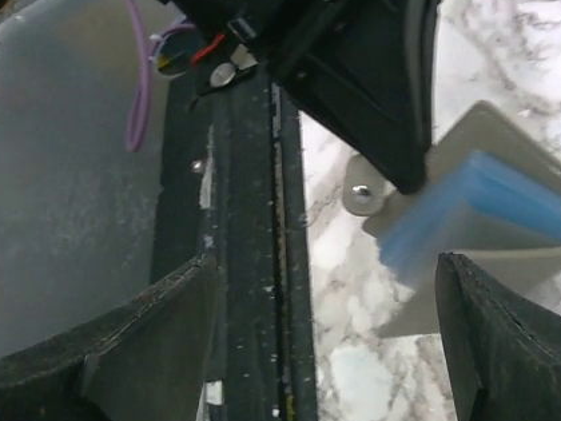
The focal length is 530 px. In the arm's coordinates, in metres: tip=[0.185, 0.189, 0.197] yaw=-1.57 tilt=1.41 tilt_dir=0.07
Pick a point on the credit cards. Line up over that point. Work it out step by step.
Credit cards: at (500, 206)
Where the gripper would land: (481, 381)
Offset right in the image: about 0.042 m
Offset up in the image: about 0.042 m
Image right, in the arm's axes = (cos(yaw), sin(yaw)) = (cos(-1.57), sin(-1.57)) = (0.001, -1.000)
Image up, in the arm's axes = (-sin(yaw), cos(yaw)) = (1.000, 0.001)
Move = offset right * image right + offset up * image up = 0.042 * (0.001, -1.000) + 0.042 * (1.000, 0.001) = (0.042, -0.042) m
Goal = tip + move = (0.185, 0.189) + (0.042, -0.042) = (0.227, 0.147) m
Length of the move = sqrt(0.042^2 + (-0.042)^2) = 0.059 m
Lined up to begin with (within 0.02 m)? 0.059 >= 0.02, so no
